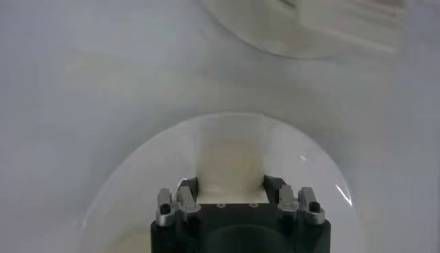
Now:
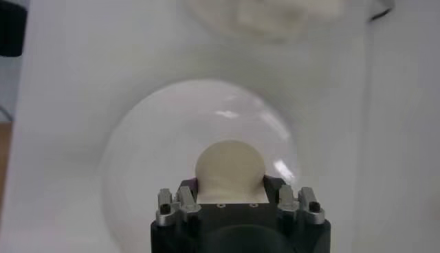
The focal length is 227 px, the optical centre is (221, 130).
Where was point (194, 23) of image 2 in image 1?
[217, 30]
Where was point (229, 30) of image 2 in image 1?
[264, 40]
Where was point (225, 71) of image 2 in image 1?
[260, 96]
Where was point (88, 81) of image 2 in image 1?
[68, 113]
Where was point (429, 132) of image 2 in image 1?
out of view
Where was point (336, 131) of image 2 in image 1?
[408, 175]
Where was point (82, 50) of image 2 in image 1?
[62, 69]
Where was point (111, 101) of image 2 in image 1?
[99, 141]
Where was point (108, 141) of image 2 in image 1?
[93, 200]
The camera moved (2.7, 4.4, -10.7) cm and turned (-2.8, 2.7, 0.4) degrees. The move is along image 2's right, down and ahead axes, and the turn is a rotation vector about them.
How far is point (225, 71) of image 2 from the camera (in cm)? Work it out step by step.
In image 1: (260, 96)
Lens distortion: small
With the camera's turn undone = (260, 96) rotated by (2.8, -2.7, -0.4) degrees = (249, 85)
Disparity in x = 249 - 225 = 24 px
Pixels from centre = 249 - 221 = 28 px
Depth = (focal length × move right - pixels from centre × move ahead) / disparity = (227 × 2.7 - 28 × (-10.7)) / 24 = (612.9 - (-299.6)) / 24 = 912.5 / 24 = 38.0 cm
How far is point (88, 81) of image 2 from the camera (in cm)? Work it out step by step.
In image 1: (68, 113)
Lens distortion: small
With the camera's turn undone = (68, 113) rotated by (2.8, -2.7, -0.4) degrees = (51, 102)
Disparity in x = 51 - 88 = -37 px
Pixels from centre = 51 - 221 = -170 px
Depth = (focal length × move right - pixels from centre × move ahead) / disparity = (227 × 2.7 - (-170) × (-10.7)) / (-37) = (612.9 - 1819) / (-37) = -1206.1 / (-37) = 32.6 cm
